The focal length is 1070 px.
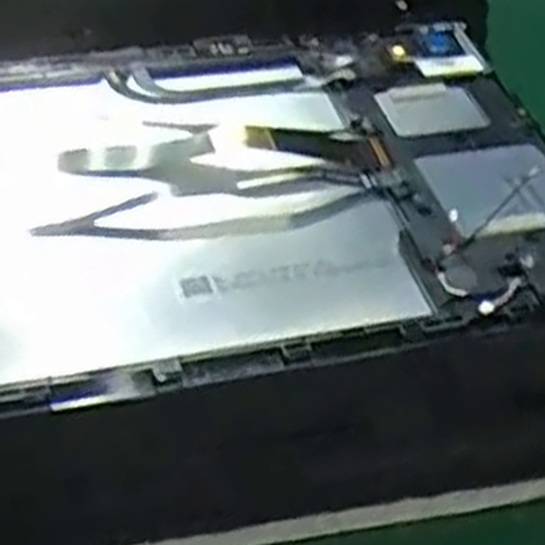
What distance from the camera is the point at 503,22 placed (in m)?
0.45

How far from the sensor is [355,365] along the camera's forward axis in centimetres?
26.3

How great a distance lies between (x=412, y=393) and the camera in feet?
0.91

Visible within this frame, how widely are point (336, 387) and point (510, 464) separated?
68mm

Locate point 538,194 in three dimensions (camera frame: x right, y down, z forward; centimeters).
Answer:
(7.7, -2.3, 30.8)

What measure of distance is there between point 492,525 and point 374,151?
0.378ft

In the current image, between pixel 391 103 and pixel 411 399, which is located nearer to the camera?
pixel 411 399

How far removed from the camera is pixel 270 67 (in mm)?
361

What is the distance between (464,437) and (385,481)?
0.03 metres

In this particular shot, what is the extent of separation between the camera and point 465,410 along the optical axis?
287mm

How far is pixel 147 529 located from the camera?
0.28m

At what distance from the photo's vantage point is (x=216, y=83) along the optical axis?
355 mm

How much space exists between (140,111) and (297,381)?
113 mm

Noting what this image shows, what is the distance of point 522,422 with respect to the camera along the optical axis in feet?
0.97

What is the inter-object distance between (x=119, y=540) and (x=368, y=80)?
166 millimetres

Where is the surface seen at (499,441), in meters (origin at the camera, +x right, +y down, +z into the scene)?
(0.063, 0.047, 0.298)

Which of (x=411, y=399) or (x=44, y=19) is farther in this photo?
(x=44, y=19)

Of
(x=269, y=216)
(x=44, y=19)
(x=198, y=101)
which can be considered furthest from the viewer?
(x=44, y=19)

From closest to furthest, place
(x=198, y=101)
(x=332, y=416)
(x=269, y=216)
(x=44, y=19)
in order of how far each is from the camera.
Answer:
1. (x=332, y=416)
2. (x=269, y=216)
3. (x=198, y=101)
4. (x=44, y=19)

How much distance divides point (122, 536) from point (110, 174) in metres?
0.10

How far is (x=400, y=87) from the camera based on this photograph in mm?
351

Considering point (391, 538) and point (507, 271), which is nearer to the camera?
point (507, 271)

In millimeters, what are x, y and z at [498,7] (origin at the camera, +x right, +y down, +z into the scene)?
(95, -111, 442)
